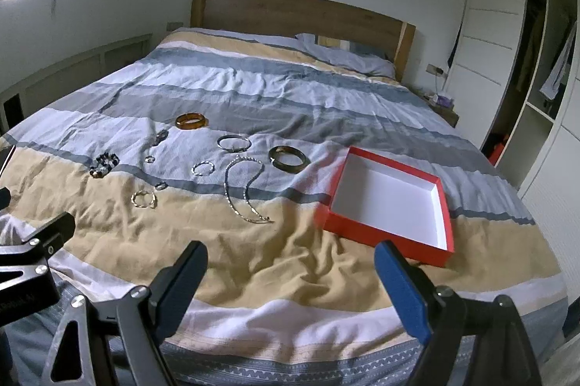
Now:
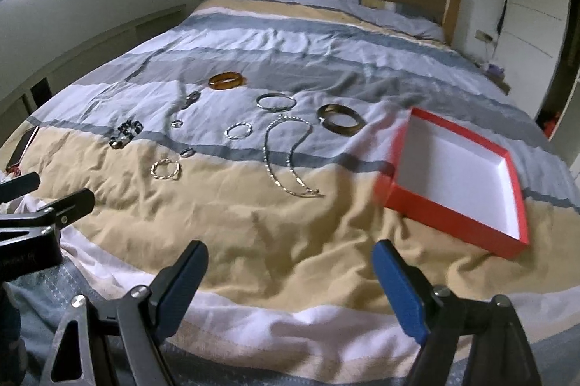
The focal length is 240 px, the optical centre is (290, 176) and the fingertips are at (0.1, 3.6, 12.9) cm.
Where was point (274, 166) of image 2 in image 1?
[233, 199]
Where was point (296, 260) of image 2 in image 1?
[253, 271]
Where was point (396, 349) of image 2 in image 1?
[338, 337]
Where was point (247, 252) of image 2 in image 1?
[216, 265]
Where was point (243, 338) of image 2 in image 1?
[218, 331]
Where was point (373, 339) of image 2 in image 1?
[319, 329]
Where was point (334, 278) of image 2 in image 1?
[283, 283]
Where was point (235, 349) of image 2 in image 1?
[212, 340]
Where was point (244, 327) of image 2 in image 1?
[218, 323]
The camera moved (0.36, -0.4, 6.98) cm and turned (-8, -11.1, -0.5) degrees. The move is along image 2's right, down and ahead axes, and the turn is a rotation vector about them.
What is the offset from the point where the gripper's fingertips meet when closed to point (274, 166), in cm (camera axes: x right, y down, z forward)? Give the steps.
In image 1: (233, 199)
Lens distortion: small
Without the rotation = (233, 199) rotated by (8, 11.1, 0.5) degrees = (281, 165)
Disparity in x = 281 − 274 = 7 px, too small to triangulate
Estimated depth ≈ 28.6 cm
Right of the camera = (x − centre x) × depth / focal length = (274 − 290) × 28.6 / 240 = -1.9 cm
Down from the camera = (y − centre y) × depth / focal length = (166 − 176) × 28.6 / 240 = -1.2 cm
Offset = (right, down, depth) − fingertips = (-1.9, -1.2, 28.6) − (0.1, 3.6, 12.9) = (-2.0, -4.8, 15.7) cm
Between the fingers? no
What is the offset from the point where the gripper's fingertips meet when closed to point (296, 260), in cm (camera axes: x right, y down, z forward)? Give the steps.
In image 1: (253, 271)
Lens distortion: too large to triangulate
Estimated depth ≈ 20.6 cm
Right of the camera ≈ 0.5 cm
Down from the camera ≈ 7.6 cm
Offset = (right, down, depth) − fingertips = (0.5, 7.6, 20.6) − (0.1, 3.6, 12.9) = (0.4, 4.0, 7.7) cm
Between the fingers? no
